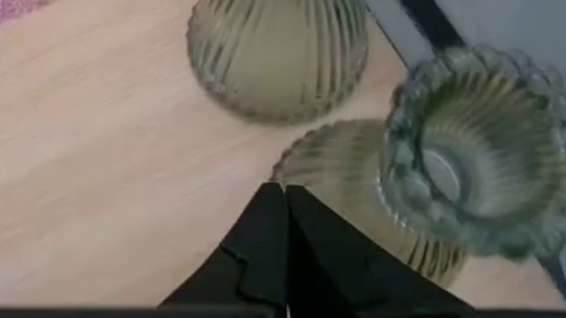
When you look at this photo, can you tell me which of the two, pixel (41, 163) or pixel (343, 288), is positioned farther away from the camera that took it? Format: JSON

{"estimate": "pixel (41, 163)"}

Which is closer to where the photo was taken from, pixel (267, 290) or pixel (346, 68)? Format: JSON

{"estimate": "pixel (267, 290)"}

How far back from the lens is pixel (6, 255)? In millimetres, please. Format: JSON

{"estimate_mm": 159}

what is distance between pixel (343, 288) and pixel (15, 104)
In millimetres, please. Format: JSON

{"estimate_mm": 156}

